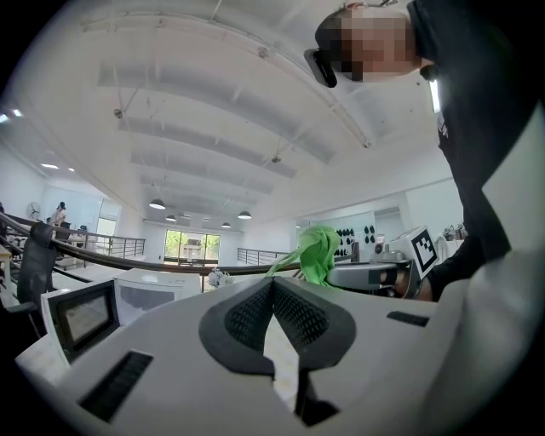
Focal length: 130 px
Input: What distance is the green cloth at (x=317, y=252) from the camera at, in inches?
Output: 5.5 in
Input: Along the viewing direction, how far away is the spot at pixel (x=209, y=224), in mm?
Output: 6226 mm
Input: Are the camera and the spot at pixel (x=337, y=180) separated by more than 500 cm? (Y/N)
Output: N
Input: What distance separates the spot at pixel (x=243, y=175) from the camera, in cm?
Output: 425.6 cm
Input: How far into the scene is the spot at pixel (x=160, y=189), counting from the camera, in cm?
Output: 404.7 cm
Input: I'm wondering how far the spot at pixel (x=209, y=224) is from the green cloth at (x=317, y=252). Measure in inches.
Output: 271.9 in
